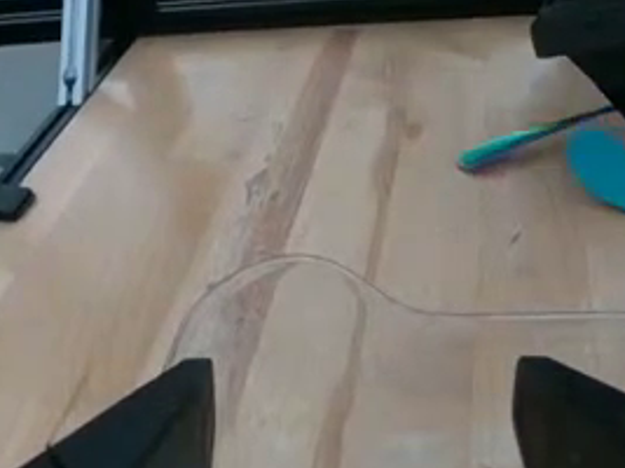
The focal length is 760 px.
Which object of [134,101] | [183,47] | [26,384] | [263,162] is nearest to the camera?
[26,384]

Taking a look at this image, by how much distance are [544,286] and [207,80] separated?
303 mm

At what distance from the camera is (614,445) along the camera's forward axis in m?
0.079

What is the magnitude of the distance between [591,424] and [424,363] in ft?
0.752

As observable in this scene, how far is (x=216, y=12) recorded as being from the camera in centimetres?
59.7

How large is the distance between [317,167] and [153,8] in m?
0.262

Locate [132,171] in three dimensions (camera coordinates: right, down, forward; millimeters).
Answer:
(-110, -38, 458)

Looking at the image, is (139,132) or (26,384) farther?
(139,132)

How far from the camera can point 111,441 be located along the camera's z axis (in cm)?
7.6

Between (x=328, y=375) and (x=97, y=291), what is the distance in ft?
0.436

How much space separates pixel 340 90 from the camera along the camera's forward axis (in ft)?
1.642

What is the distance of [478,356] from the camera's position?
1.012ft

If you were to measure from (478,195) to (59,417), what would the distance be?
0.229m

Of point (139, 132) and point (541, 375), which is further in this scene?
point (139, 132)

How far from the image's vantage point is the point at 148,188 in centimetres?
44.1

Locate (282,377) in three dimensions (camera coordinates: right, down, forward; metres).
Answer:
(-0.013, 0.060, 0.313)

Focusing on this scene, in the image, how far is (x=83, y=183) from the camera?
454 mm

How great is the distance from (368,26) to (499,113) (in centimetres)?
16.3

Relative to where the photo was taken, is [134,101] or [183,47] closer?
[134,101]

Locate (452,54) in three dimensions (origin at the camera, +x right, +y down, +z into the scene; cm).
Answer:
(9.4, -12.1, 51.7)

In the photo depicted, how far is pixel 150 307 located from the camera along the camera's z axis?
358 millimetres

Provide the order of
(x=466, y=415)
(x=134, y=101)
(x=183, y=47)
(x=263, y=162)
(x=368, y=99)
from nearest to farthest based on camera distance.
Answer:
(x=466, y=415) → (x=263, y=162) → (x=368, y=99) → (x=134, y=101) → (x=183, y=47)

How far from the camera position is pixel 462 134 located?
440 millimetres
